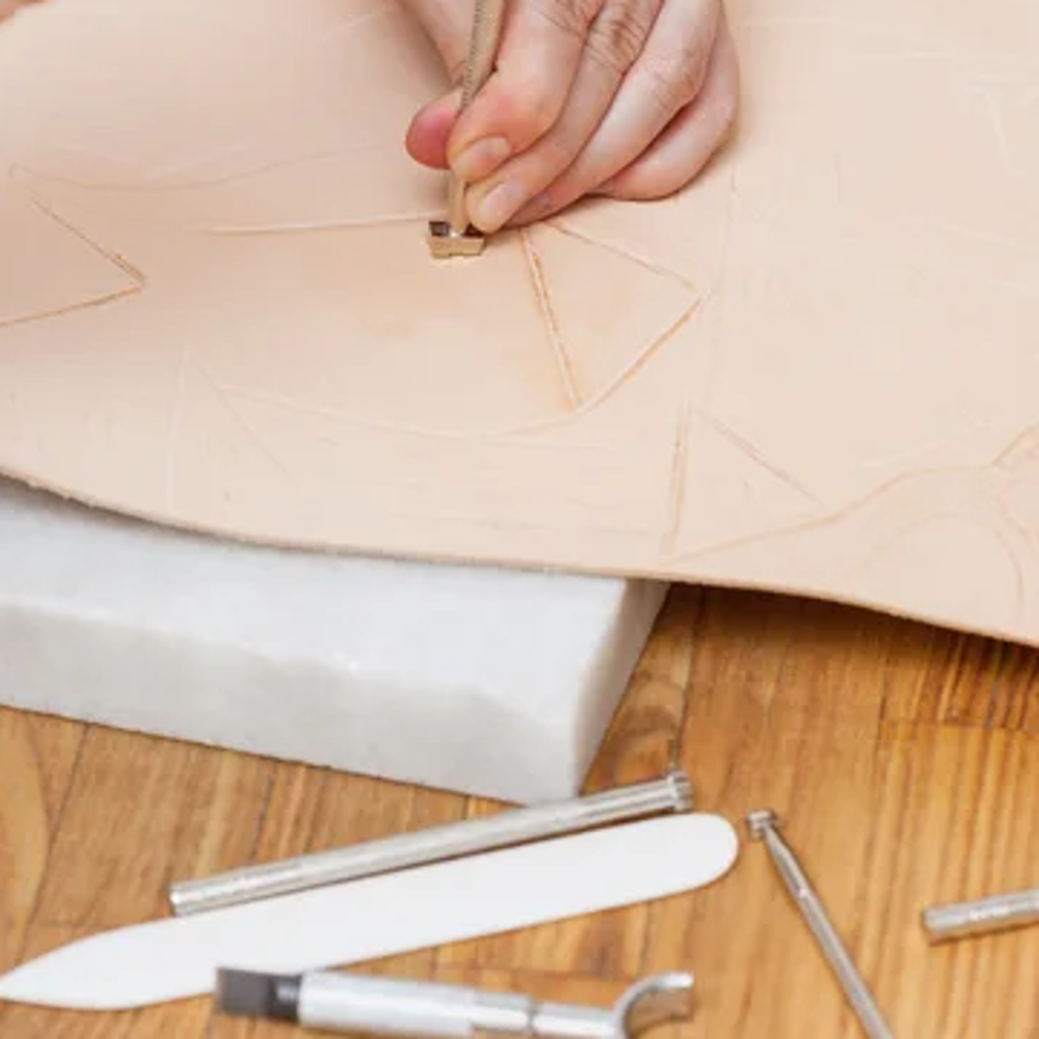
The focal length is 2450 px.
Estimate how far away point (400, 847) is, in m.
0.814
